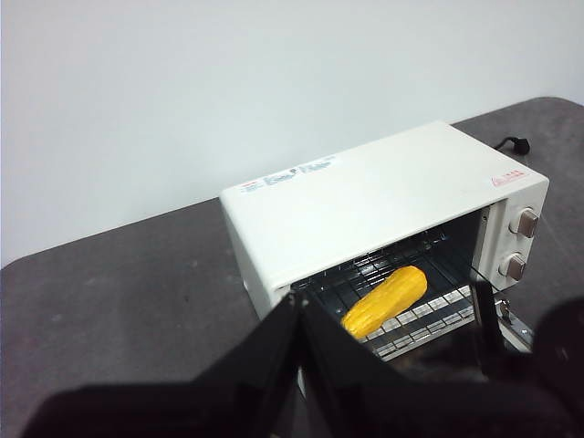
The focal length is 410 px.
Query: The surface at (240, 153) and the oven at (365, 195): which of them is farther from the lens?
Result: the surface at (240, 153)
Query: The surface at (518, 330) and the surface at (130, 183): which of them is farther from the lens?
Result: the surface at (130, 183)
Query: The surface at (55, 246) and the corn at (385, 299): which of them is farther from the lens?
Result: the surface at (55, 246)
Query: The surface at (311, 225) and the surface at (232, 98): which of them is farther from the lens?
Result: the surface at (232, 98)
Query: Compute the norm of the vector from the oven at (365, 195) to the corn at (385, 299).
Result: 126 millimeters
